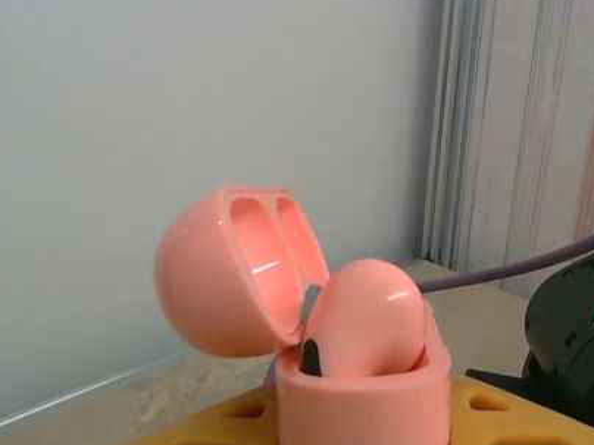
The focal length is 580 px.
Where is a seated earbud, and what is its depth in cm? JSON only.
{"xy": [366, 329], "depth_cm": 6.7}
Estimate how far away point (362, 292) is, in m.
0.069
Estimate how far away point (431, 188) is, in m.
1.005
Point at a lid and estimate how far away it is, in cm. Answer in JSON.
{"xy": [238, 260], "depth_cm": 6.3}
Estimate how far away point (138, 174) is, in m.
0.672
